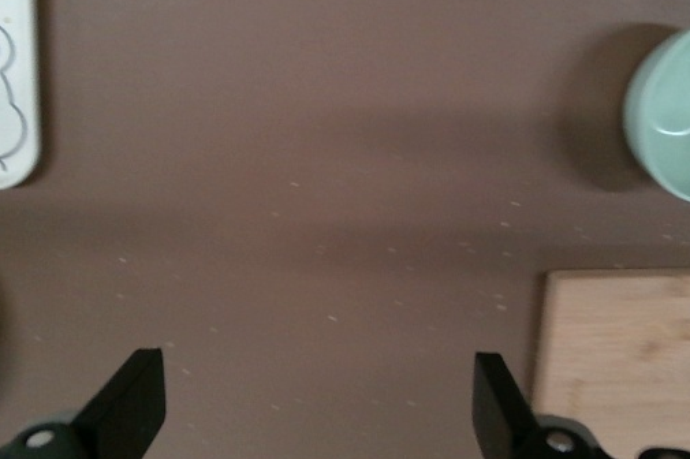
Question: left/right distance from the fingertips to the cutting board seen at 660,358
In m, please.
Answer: right by 0.249 meters

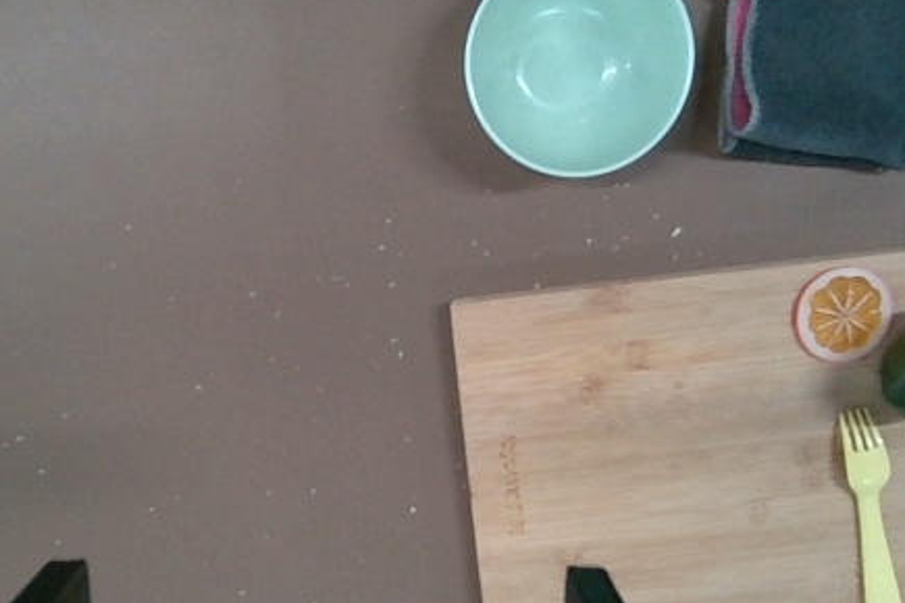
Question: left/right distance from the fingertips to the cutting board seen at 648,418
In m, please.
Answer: right by 0.175 meters

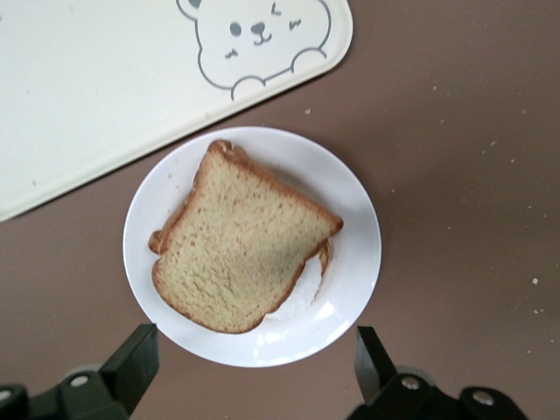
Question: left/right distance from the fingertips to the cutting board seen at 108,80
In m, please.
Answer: left by 0.135 meters

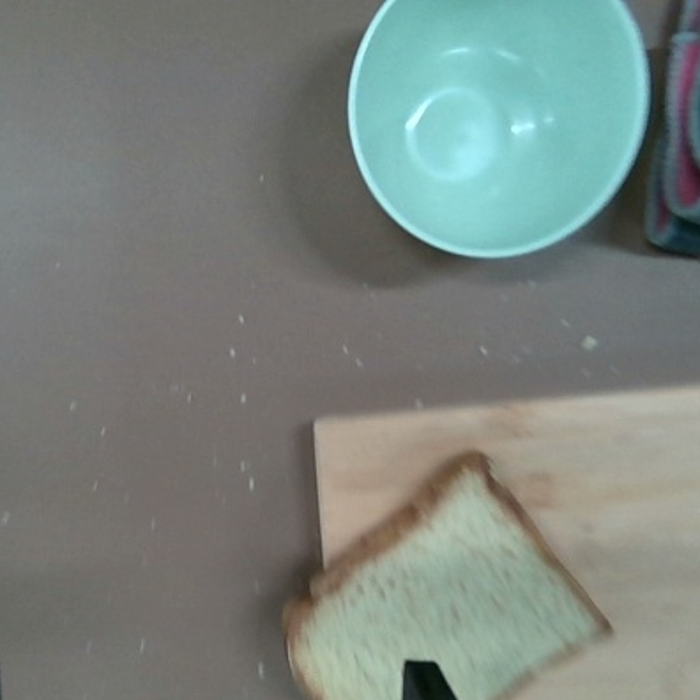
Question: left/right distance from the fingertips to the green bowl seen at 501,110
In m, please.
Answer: right by 0.126 meters

